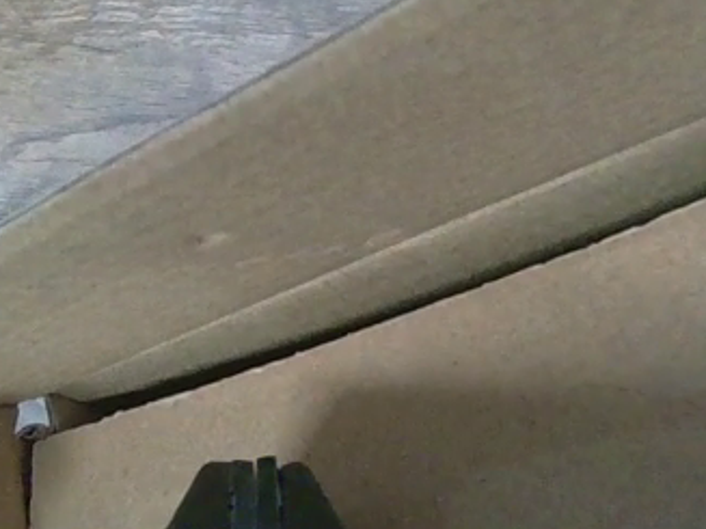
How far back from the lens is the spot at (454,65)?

61mm

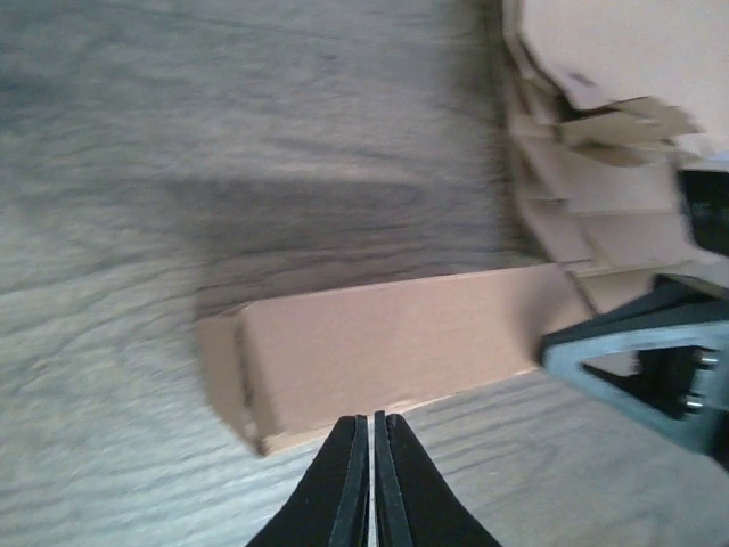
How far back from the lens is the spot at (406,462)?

68mm

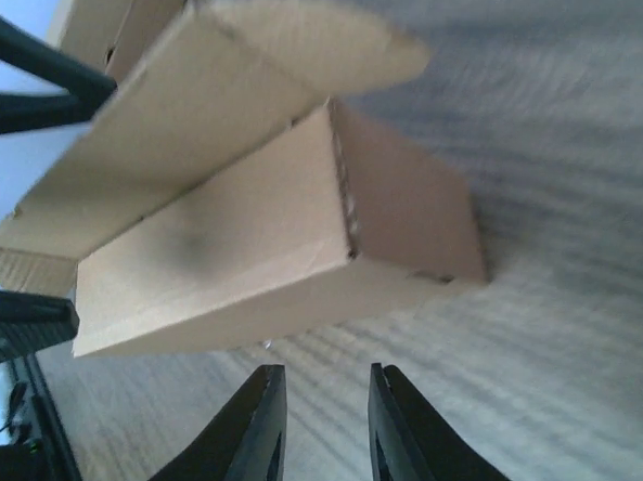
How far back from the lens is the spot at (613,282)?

147mm

